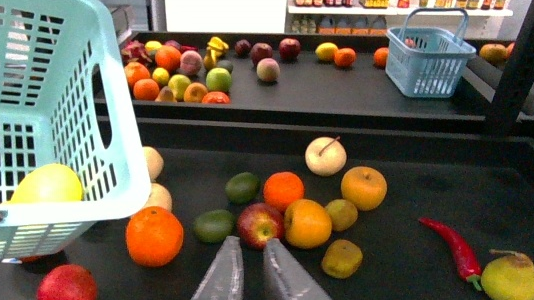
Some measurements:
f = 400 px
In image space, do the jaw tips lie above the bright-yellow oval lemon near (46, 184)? no
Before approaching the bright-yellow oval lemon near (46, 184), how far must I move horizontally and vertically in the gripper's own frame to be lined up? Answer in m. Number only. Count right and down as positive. -0.189, 0.161
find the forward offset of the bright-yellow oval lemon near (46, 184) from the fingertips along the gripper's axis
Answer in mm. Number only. 276
